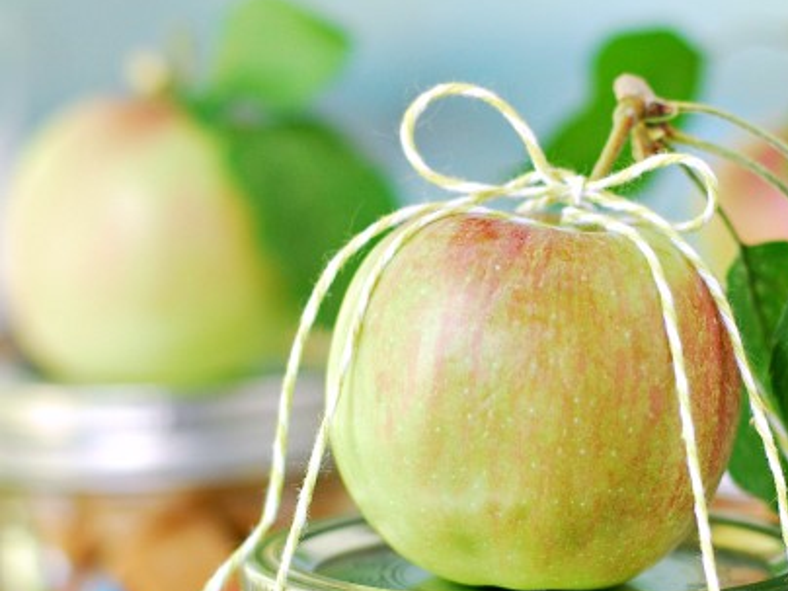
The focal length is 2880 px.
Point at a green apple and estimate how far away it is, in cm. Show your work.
Position in the image: (527, 404)
Opposite edges: (332, 365), (730, 443)
Span in the image = √((730 − 332)² + (443 − 365)²) = 406 px
Real span ≈ 6.0 cm
Depth = focal length × real span / span in the image = 2880 × 6.0 / 406 = 42.6 cm
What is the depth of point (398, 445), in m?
0.431
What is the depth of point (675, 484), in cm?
43.5
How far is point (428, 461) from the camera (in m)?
0.429
